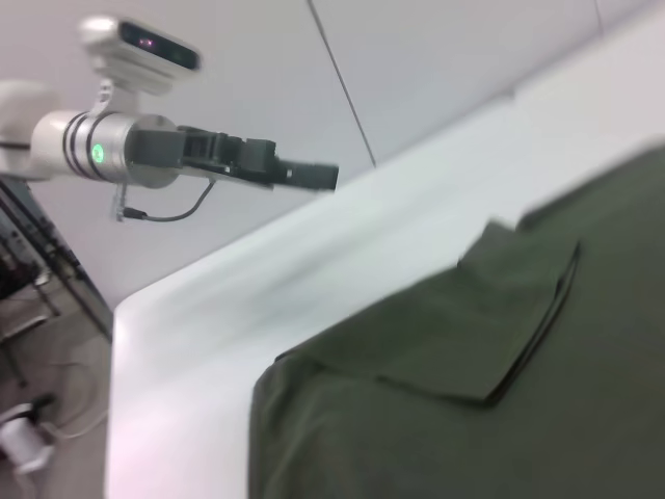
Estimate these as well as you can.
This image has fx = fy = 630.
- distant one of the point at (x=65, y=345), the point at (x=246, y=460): point at (x=65, y=345)
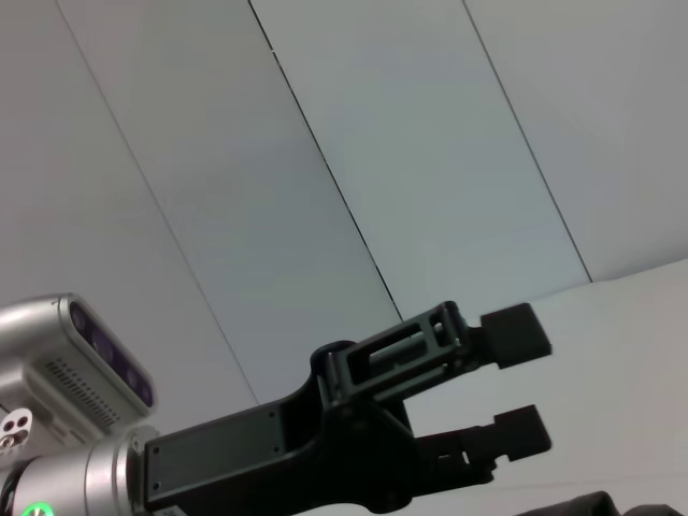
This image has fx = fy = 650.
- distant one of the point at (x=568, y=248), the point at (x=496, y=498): point at (x=568, y=248)
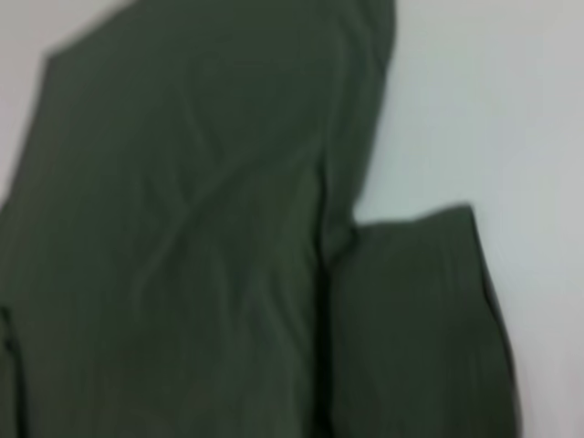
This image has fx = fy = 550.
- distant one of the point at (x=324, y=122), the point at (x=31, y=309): point at (x=31, y=309)
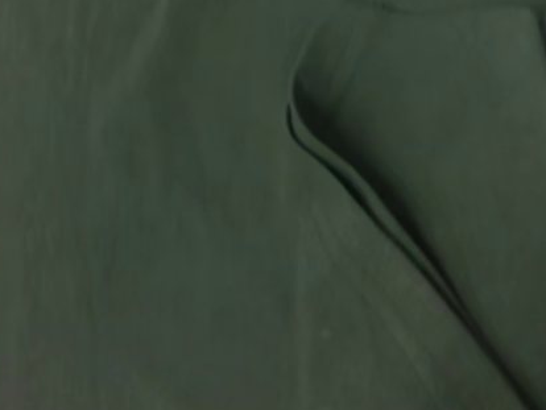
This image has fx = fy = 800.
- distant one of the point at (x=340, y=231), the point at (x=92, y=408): point at (x=92, y=408)
